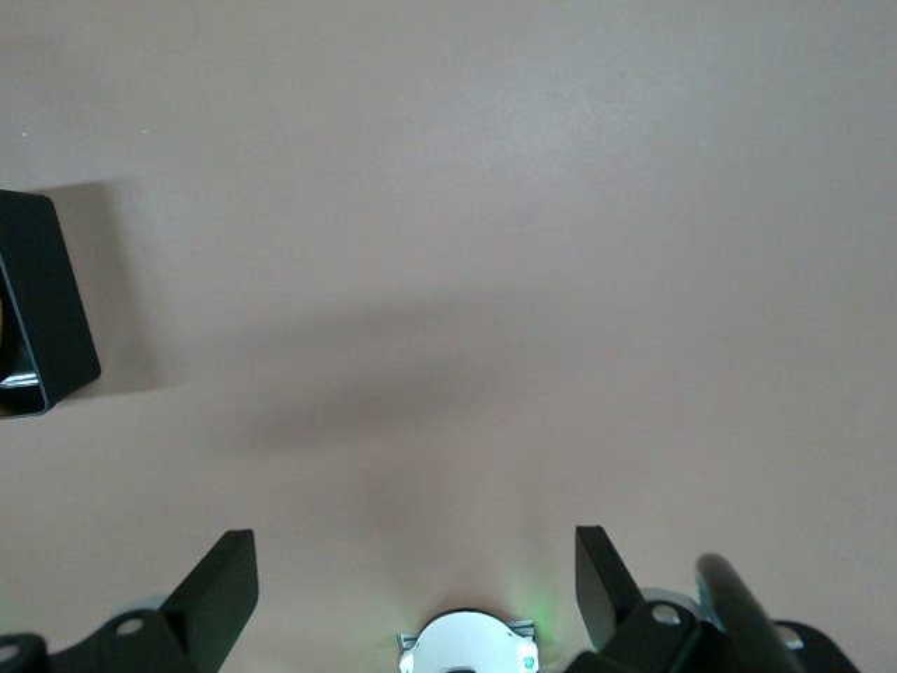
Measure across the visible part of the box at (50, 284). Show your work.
Actual size ~ 23.3 cm
Edge pixels: (50, 201), (50, 408)
Apparent size = 408 - 201 = 207 px
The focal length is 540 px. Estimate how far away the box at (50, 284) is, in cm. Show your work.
Distance = focal length * actual size / apparent size = 540 * 23.3 / 207 = 60.8 cm
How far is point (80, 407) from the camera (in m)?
0.674
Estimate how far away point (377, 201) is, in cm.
60.1
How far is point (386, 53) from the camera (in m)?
0.566
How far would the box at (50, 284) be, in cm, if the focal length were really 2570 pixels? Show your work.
Distance = focal length * actual size / apparent size = 2570 * 23.3 / 207 = 289.3 cm
